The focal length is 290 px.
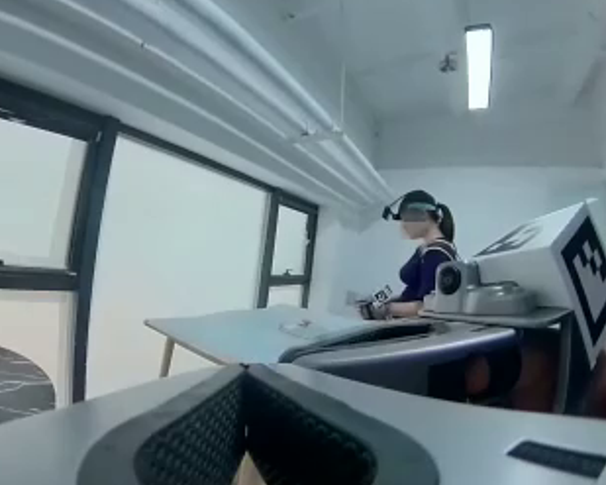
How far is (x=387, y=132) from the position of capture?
410.7 centimetres

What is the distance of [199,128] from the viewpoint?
1525 mm

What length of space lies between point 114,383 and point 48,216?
3.535 ft

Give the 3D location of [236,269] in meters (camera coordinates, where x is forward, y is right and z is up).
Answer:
(2.421, -0.549, -0.234)

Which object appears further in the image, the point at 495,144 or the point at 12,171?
the point at 495,144

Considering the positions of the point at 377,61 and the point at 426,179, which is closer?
the point at 377,61

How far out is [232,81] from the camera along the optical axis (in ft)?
4.24

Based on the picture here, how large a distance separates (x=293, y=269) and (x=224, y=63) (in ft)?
7.76

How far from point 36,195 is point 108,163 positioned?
401mm

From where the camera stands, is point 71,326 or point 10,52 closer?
point 10,52

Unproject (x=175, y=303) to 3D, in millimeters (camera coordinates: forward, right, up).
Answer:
(1882, -856, -430)

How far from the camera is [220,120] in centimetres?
167.6

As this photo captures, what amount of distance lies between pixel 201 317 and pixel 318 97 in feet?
7.12

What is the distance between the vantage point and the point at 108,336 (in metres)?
1.45

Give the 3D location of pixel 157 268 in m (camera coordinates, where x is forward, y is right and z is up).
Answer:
(1.728, -0.911, -0.173)

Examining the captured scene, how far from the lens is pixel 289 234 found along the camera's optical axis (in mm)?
3126

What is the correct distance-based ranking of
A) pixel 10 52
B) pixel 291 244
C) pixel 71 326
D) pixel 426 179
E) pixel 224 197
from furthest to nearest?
pixel 426 179, pixel 291 244, pixel 224 197, pixel 71 326, pixel 10 52

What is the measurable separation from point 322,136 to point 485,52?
149.4 centimetres

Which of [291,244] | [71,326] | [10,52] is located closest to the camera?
[10,52]

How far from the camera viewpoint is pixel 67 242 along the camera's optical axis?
1210 millimetres

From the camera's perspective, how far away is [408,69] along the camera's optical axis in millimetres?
2909

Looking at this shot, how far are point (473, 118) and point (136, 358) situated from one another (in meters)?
4.50

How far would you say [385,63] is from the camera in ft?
9.35
